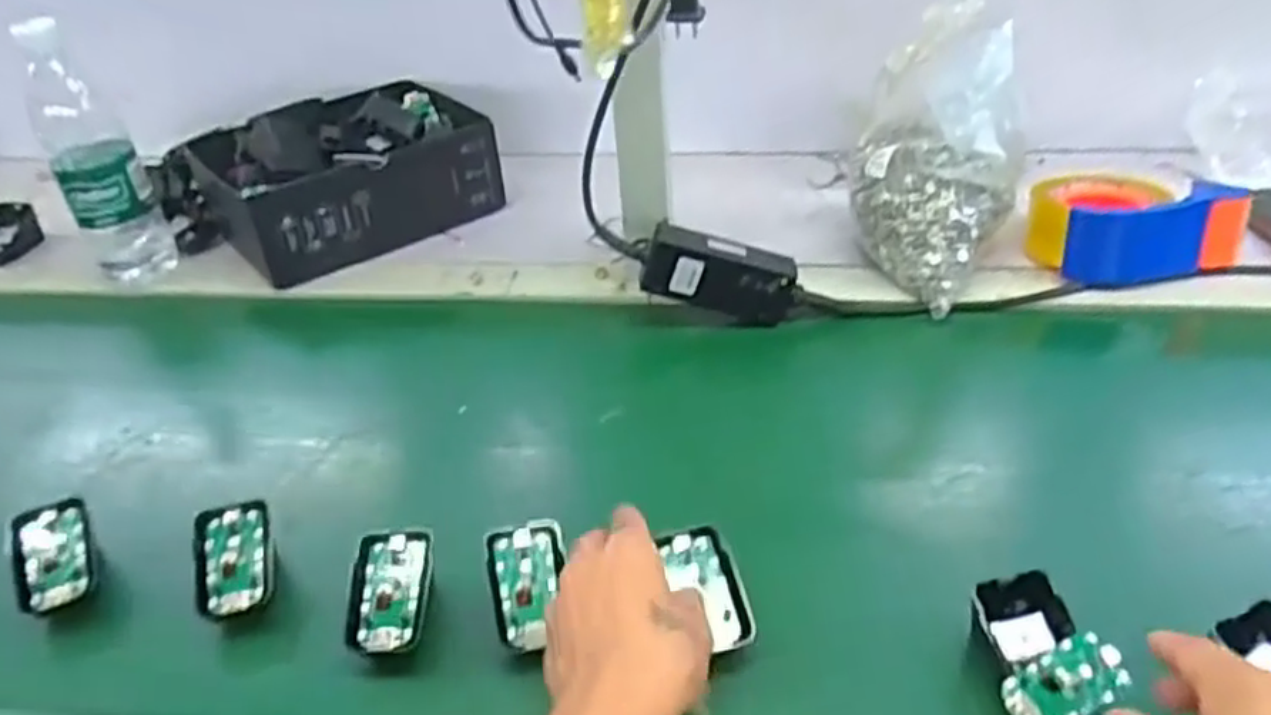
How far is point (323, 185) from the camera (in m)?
0.832
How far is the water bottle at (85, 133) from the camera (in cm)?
77.4
